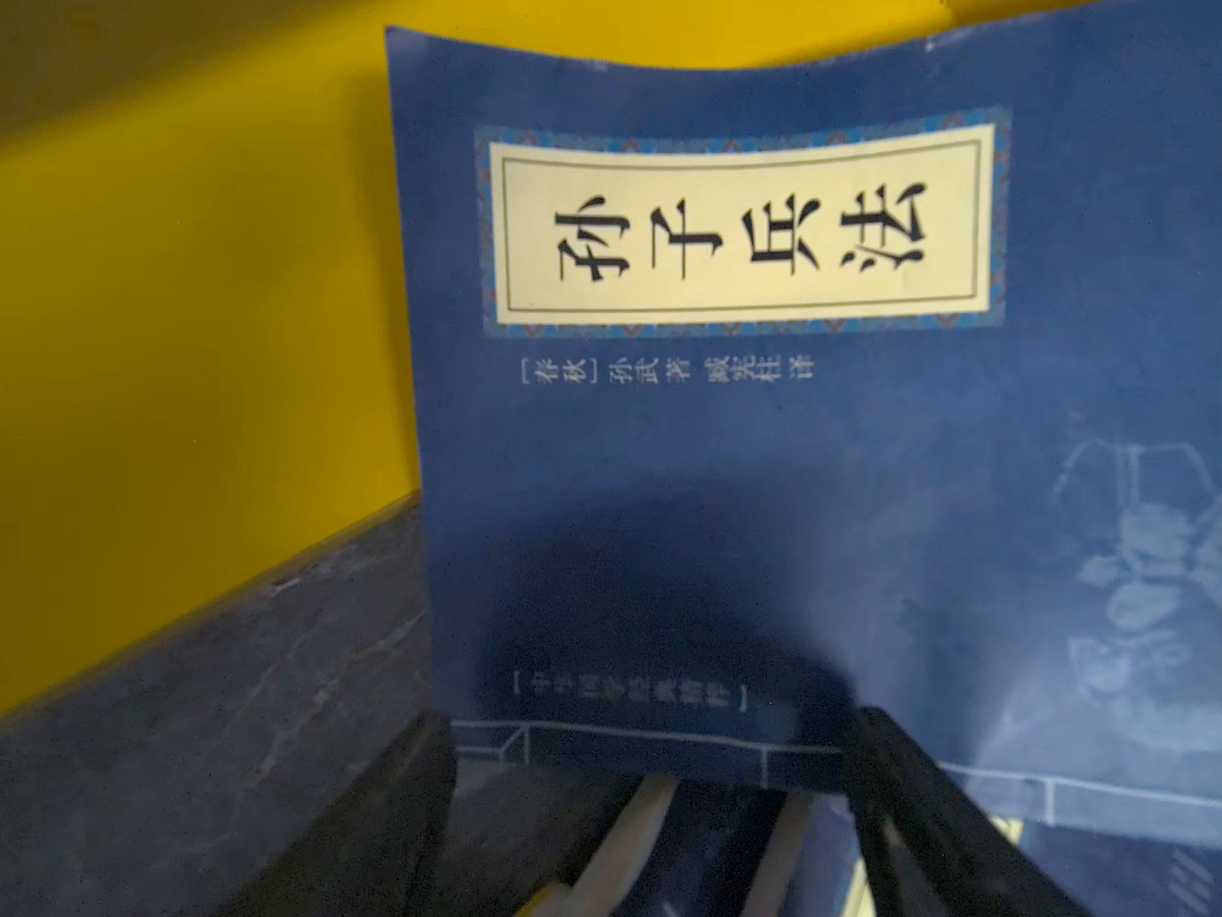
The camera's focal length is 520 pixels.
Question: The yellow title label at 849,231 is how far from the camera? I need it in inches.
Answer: 3.8in

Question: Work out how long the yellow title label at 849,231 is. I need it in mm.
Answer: 92mm

